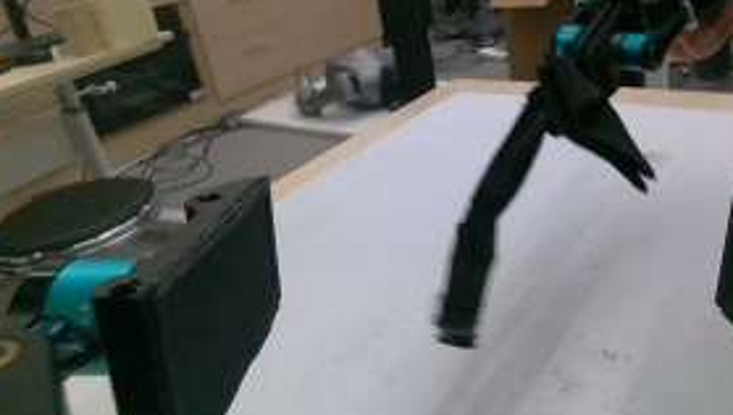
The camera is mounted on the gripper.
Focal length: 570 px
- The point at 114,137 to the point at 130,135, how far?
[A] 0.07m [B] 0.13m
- [A]
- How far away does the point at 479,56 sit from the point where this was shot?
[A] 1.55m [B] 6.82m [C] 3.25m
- [C]
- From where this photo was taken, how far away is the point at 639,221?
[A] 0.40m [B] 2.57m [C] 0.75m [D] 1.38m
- [A]
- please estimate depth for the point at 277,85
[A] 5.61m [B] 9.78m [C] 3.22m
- [C]
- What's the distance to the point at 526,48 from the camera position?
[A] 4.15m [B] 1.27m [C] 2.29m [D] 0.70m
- [C]
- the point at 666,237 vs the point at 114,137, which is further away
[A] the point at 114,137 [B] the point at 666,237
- [A]
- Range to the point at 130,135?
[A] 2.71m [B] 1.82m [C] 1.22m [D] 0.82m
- [A]
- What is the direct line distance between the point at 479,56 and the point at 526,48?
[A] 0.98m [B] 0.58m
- [A]
